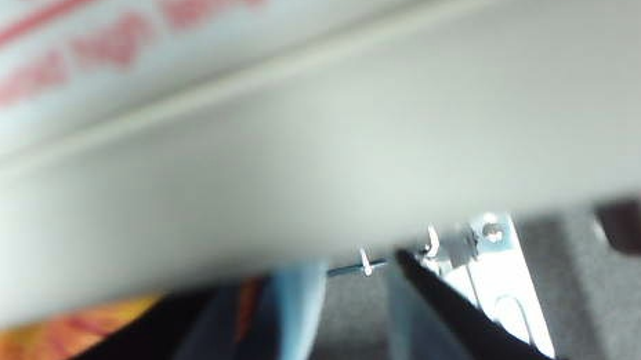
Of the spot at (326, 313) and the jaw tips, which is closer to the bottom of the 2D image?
the spot at (326, 313)
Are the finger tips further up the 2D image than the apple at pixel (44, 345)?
yes
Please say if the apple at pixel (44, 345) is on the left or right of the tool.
left
